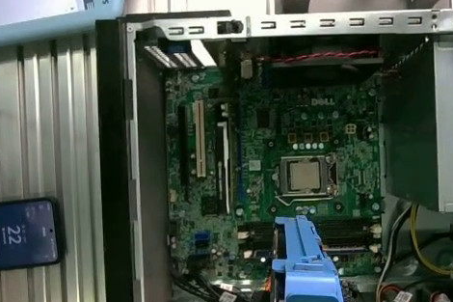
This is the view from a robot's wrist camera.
gripper opening for the CPU socket: 0.047 meters.
sensor-to-phone distance: 0.440 meters.
the CPU socket overall length: 0.066 meters.
distance the circuit board near (x=257, y=152) to the phone near (x=15, y=234): 0.298 meters.
